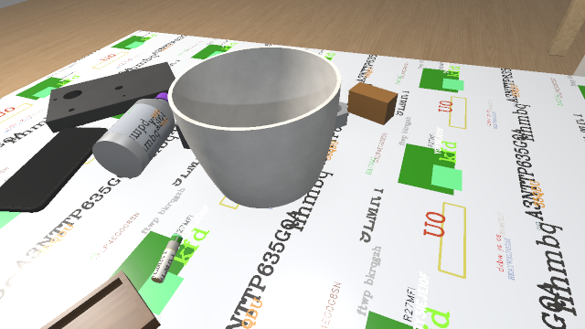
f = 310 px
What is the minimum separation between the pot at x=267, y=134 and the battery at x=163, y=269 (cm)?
5.8cm

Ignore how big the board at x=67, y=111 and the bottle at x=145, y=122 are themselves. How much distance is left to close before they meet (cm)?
5.0cm

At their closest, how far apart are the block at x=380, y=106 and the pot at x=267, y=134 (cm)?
8.2cm

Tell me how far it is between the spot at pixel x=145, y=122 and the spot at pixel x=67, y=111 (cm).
18.5cm

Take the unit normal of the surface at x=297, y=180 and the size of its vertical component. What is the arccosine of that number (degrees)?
78°

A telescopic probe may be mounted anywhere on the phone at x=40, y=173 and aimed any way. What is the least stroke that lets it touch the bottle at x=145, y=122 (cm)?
4.6cm

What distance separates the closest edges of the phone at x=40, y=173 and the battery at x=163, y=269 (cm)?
16.3cm

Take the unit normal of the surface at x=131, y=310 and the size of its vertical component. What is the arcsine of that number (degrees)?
90°

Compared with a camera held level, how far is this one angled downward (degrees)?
42°

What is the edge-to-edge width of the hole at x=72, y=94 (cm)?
2.8cm

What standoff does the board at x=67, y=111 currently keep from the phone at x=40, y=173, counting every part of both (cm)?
0.9cm

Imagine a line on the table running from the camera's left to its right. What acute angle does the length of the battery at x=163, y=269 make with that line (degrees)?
83°

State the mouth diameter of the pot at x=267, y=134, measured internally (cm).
15.3cm

